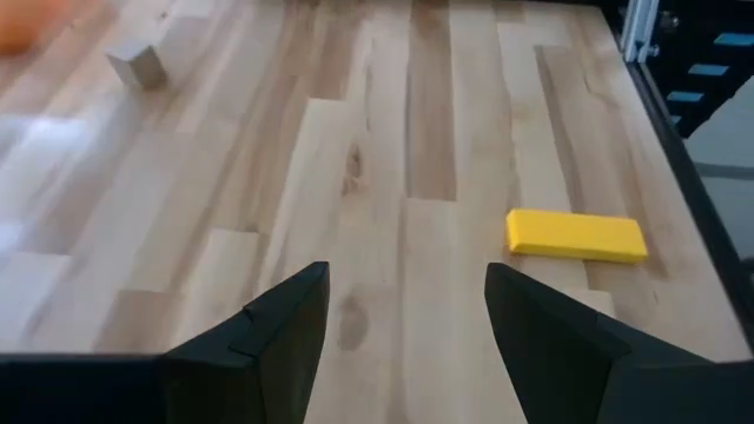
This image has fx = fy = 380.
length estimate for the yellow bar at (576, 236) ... 9.5 cm
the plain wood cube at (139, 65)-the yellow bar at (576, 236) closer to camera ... The yellow bar
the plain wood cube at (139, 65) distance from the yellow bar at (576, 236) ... 38.4 cm
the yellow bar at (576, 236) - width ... 3.2 cm
